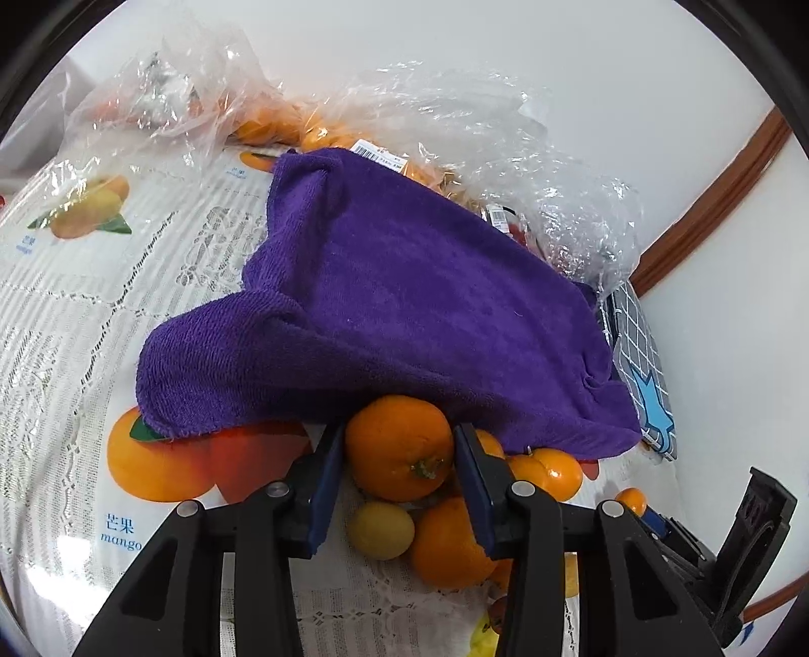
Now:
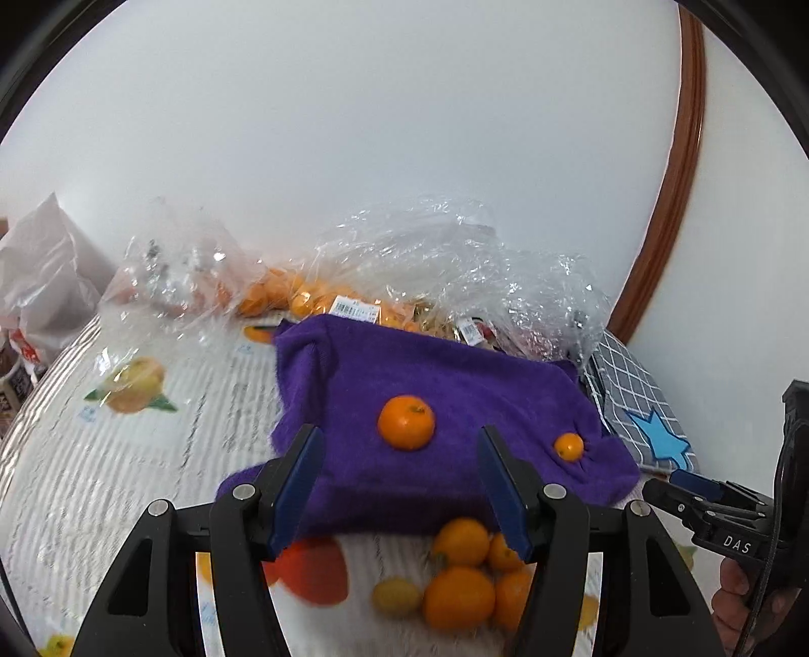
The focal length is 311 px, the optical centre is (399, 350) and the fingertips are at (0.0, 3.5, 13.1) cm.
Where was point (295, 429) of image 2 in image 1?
[277, 257]
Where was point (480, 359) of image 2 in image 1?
[505, 249]
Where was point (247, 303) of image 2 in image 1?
[251, 126]
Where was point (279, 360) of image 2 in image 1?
[277, 181]
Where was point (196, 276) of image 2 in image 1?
[198, 84]
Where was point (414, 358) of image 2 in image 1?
[436, 225]
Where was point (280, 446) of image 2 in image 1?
[253, 279]
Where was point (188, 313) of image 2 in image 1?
[178, 125]
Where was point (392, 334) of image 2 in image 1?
[417, 190]
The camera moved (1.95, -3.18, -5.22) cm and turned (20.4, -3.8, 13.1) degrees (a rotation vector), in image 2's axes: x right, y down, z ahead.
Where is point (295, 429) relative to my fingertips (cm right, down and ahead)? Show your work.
Same point in image 1: (277, 257)
Lens distortion: too large to triangulate
Estimated depth: about 17.8 cm
Right of the camera: about -6.4 cm
Down from the camera: about 4.8 cm
Offset = (right, down, depth) - fingertips = (-6.4, 4.8, 17.8) - (0.0, 3.5, 13.1) = (-6.4, 1.3, 4.7) cm
Between the fingers? no
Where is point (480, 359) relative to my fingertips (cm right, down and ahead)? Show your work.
Same point in image 1: (505, 249)
Lens distortion: too large to triangulate
Estimated depth: about 36.3 cm
Right of the camera: about 9.6 cm
Down from the camera: about 1.0 cm
Offset = (right, down, depth) - fingertips = (9.6, 1.0, 36.3) - (0.0, 3.5, 13.1) = (9.6, -2.5, 23.2) cm
Between the fingers? no
